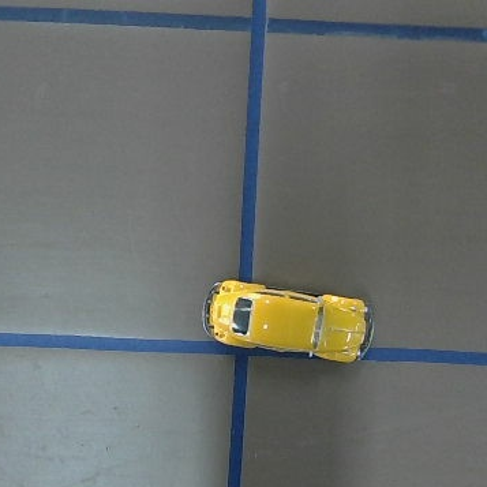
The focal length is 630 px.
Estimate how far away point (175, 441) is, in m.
0.499
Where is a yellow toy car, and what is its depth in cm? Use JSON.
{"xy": [246, 314], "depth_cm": 45.3}
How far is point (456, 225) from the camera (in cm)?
47.9
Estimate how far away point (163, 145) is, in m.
0.472
